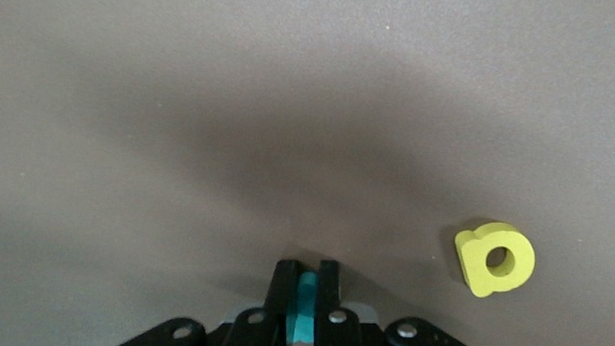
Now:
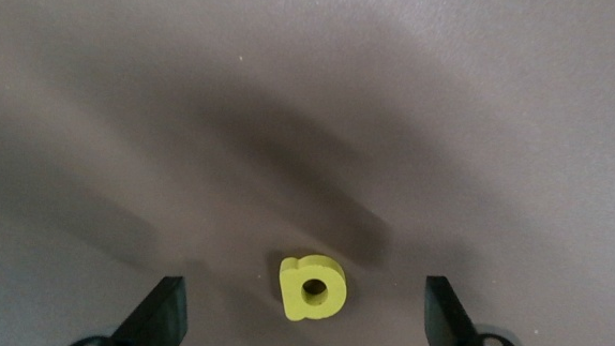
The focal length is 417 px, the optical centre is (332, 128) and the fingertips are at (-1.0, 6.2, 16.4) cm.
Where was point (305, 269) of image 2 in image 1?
[487, 237]
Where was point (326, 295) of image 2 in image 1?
[512, 262]
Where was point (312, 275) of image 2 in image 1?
[495, 243]
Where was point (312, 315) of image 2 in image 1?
[501, 287]
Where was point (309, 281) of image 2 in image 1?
[493, 250]
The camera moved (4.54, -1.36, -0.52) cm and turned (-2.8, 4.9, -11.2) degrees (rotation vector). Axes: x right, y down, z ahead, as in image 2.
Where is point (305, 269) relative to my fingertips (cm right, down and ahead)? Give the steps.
In image 1: (487, 237)
Lens distortion: small
Corrected for the turn = (487, 237) rotated by (2.8, -4.9, 11.2) degrees = (425, 237)
Parallax in x = 425 - 305 = 120 px
Pixels from centre = 425 - 332 = 93 px
Depth = (focal length * move right - pixels from centre * move ahead) / parallax = (417 * 4.54 - 93 * (-0.52)) / 120 = (1893.18 - (-48.36)) / 120 = 1941.54 / 120 = 16.2 cm
Right of the camera = (x - centre x) * depth / focal length = (305 - 332) * 16.2 / 417 = -1.0 cm
Down from the camera = (y - centre y) * depth / focal length = (269 - 128) * 16.2 / 417 = 5.5 cm
Offset = (right, down, depth) - fingertips = (-1.0, 5.5, 16.2) - (-1.0, 6.2, 16.4) = (0.0, -0.7, -0.2) cm
Between the fingers? yes
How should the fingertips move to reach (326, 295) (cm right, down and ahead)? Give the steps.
In image 1: (512, 262)
Lens distortion: small
Corrected for the turn = (512, 262) rotated by (2.8, -4.9, 11.2) degrees = (443, 264)
Parallax in x = 443 - 326 = 117 px
Pixels from centre = 443 - 332 = 111 px
Depth = (focal length * move right - pixels from centre * move ahead) / parallax = (417 * 4.54 - 111 * (-0.52)) / 117 = (1893.18 - (-57.72)) / 117 = 1950.9 / 117 = 16.7 cm
Right of the camera = (x - centre x) * depth / focal length = (326 - 332) * 16.7 / 417 = -0.2 cm
Down from the camera = (y - centre y) * depth / focal length = (295 - 128) * 16.7 / 417 = 6.7 cm
Offset = (right, down, depth) - fingertips = (-0.2, 6.7, 16.7) - (-1.0, 6.2, 16.4) = (0.8, 0.5, 0.3) cm
Between the fingers? yes
